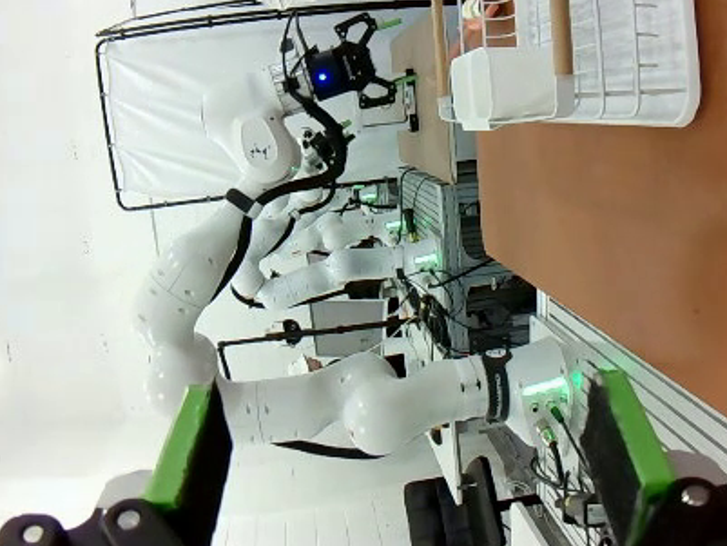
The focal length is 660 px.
[request] Are the camera and the spot at pixel column 439, row 300 separated by more than 1 metre?
[reply] Yes
[request] how far the spot at pixel column 145, row 42 from the spot at pixel column 82, row 220
(Unit: meters)
[reply] ~1.10 metres
[request] What's the depth to the spot at pixel column 75, row 6 in meters?
[reply] ~3.34 metres
[request] How far back from the lens is the spot at pixel column 82, row 220 in meters?
[reply] ~3.63 metres
[request] Please tell me the depth of the spot at pixel column 145, row 42 as seen from the camera. (Unit: meters)
[reply] ~3.27 metres
[request] How far do you reckon the spot at pixel column 49, row 263 is from the spot at pixel column 439, row 300 in meters?
[reply] ~2.45 metres
[request] How far off is the spot at pixel column 49, row 263 from whoever took this picture in meters?
[reply] ~3.67 metres
[request] how far between the spot at pixel column 354, row 479 and the spot at pixel column 75, row 6
(Unit: meters)
[reply] ~3.43 metres
